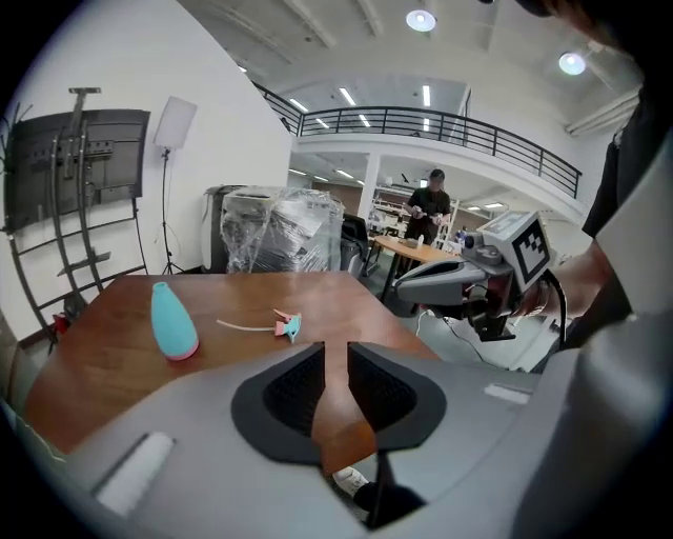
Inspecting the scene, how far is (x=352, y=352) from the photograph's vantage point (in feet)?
0.310

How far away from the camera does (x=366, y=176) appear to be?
346.2cm

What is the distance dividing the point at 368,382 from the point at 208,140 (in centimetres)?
205.7

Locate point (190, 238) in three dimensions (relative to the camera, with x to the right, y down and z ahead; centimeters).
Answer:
(-147.6, -26.7, 127.0)

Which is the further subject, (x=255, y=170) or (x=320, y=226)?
(x=255, y=170)

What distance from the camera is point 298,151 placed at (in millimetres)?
3939

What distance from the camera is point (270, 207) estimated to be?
0.587 meters

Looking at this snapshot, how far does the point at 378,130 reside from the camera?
317.6 centimetres

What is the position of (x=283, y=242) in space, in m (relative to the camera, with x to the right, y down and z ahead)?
(-0.241, -0.101, 0.699)

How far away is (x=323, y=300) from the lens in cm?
49.8

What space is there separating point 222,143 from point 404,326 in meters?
2.162

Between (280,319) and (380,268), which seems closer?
(280,319)

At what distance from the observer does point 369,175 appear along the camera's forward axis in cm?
342.8

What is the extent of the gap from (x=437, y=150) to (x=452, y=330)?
347.0cm

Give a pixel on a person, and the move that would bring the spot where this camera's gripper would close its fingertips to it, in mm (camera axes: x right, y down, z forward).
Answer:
[427, 207], offset (1210, -815, 1787)

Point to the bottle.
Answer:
(174,322)

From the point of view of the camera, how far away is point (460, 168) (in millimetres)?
2541

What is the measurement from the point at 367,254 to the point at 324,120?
4314 millimetres

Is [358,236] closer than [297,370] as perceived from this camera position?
No
